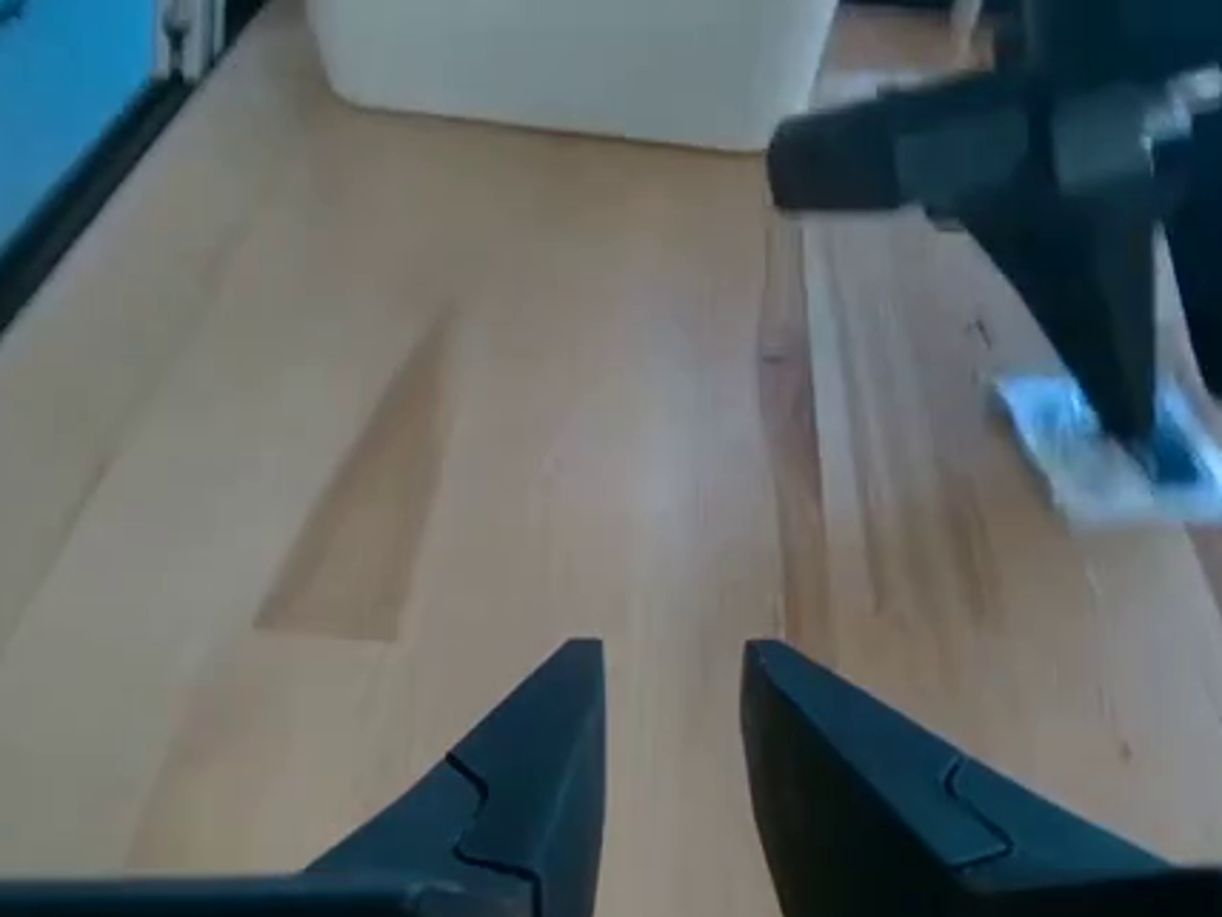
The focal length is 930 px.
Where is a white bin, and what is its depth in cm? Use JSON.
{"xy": [683, 72], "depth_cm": 30.9}
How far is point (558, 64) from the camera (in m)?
0.315
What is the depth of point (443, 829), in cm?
6.3
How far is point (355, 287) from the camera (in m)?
0.278
